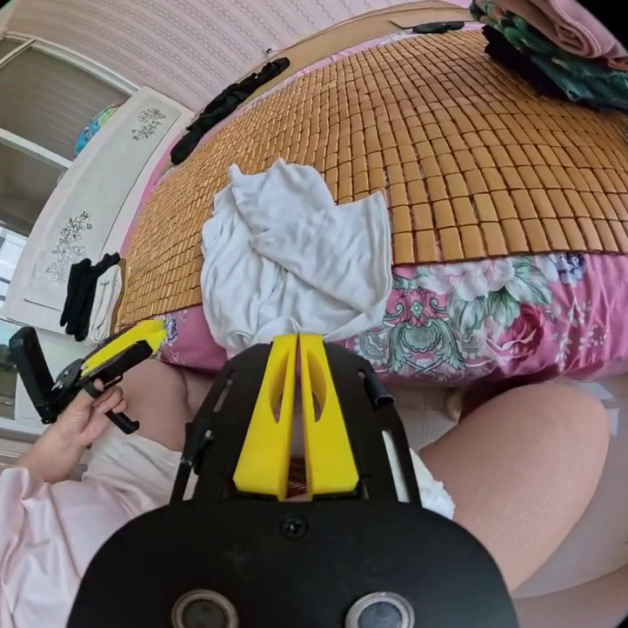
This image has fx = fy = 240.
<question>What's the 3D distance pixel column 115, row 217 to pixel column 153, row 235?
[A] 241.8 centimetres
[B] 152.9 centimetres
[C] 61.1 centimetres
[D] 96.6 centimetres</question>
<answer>C</answer>
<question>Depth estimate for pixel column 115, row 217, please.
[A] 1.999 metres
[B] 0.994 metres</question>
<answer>B</answer>
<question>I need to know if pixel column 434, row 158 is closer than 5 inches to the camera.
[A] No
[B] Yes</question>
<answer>A</answer>
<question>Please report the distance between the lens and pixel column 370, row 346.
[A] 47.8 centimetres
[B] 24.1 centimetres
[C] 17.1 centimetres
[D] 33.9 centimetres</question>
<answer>B</answer>
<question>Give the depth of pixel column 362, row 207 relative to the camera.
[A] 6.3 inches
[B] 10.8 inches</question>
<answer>B</answer>
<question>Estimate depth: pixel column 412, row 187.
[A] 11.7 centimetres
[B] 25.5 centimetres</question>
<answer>B</answer>
